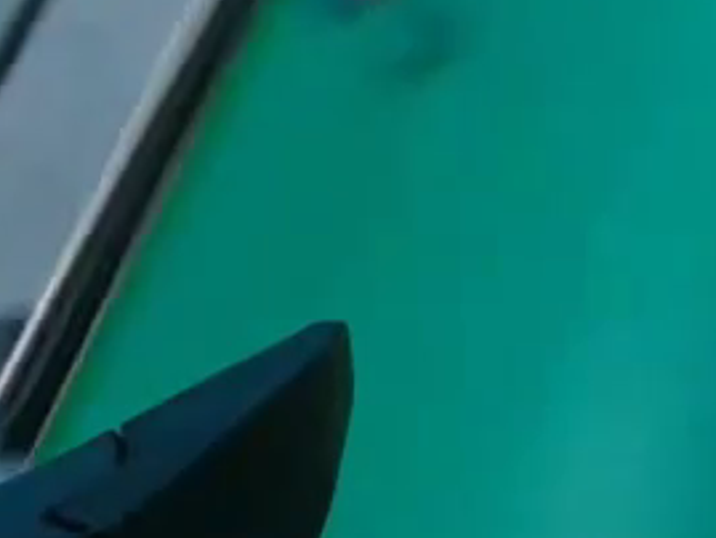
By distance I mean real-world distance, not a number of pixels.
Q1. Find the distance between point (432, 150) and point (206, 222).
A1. approx. 14.5 centimetres

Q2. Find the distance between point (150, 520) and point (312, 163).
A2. approx. 46.2 centimetres

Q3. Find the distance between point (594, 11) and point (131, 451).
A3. approx. 45.6 centimetres

